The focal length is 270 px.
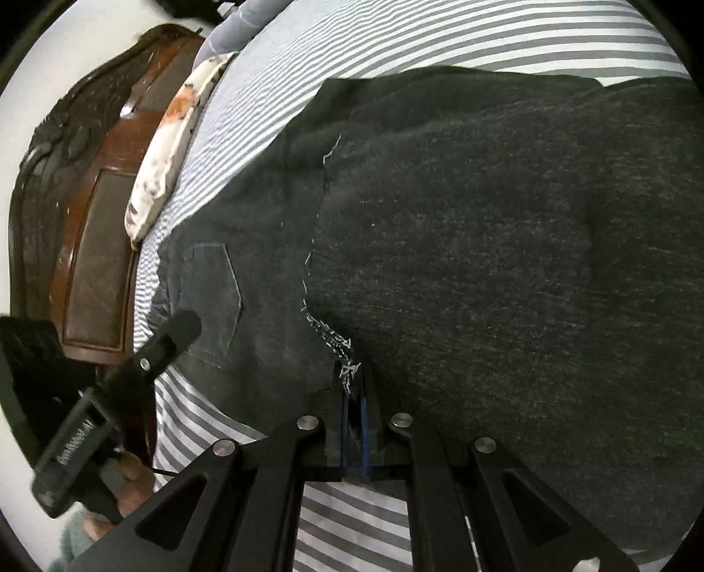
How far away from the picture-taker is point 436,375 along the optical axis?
9.3cm

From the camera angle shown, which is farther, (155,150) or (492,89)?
(155,150)

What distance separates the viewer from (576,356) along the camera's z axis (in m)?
0.061

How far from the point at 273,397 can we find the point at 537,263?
0.484 ft

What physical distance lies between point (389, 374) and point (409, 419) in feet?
0.098

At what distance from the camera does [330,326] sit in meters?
0.126

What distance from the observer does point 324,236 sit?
134mm

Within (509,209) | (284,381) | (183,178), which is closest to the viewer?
(509,209)

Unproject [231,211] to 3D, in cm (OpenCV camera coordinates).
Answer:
(-9.7, -7.1, 19.8)

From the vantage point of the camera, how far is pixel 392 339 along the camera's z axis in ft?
0.348

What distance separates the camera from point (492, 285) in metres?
0.084

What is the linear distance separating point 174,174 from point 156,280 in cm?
24.1

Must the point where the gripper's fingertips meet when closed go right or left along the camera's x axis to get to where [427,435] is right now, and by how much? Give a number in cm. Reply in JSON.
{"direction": "right", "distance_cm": 2.1}

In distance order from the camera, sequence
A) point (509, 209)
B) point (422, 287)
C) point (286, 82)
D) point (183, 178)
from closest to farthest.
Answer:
1. point (509, 209)
2. point (422, 287)
3. point (286, 82)
4. point (183, 178)

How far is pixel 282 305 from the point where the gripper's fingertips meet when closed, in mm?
55

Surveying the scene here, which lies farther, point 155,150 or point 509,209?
point 155,150

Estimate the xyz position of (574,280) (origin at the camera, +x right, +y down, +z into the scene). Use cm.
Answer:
(7.0, -0.6, 6.3)

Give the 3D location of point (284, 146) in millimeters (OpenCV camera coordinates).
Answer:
(-45, -101, 157)

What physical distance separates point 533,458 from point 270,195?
198mm

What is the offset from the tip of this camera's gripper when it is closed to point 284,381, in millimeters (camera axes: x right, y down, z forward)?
(-38, 9, 13)

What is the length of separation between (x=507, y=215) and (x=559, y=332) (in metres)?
0.043

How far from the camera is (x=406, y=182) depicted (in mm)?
105

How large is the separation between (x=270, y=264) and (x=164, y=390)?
256mm

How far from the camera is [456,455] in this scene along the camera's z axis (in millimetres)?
65

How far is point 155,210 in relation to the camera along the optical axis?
49.1 centimetres

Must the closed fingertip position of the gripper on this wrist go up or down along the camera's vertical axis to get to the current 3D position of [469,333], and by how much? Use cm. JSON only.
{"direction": "up", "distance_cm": 2.4}
